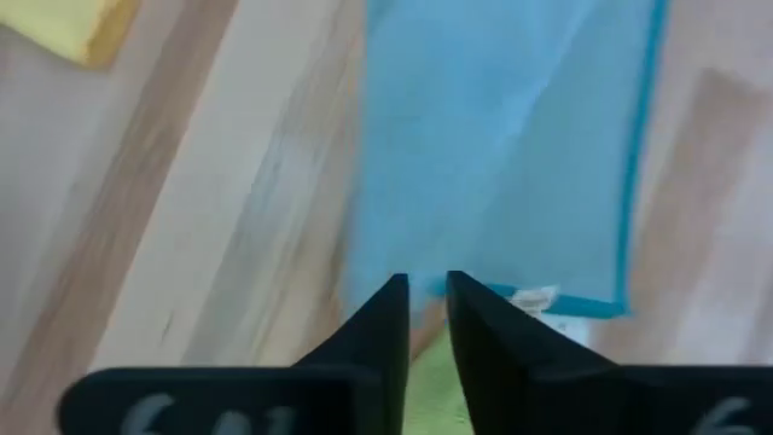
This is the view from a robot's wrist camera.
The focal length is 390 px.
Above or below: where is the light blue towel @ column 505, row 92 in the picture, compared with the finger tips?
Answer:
Above.
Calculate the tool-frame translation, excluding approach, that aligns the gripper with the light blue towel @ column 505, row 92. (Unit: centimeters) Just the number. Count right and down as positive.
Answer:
(+5.5, -4.9)
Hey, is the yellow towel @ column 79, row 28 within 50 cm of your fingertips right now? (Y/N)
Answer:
Y.
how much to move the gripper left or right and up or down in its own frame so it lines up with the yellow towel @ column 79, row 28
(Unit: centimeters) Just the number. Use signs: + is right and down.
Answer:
(-17.0, -8.1)
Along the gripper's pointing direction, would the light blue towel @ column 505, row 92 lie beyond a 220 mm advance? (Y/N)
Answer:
N.
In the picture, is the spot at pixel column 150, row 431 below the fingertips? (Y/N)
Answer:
Y.
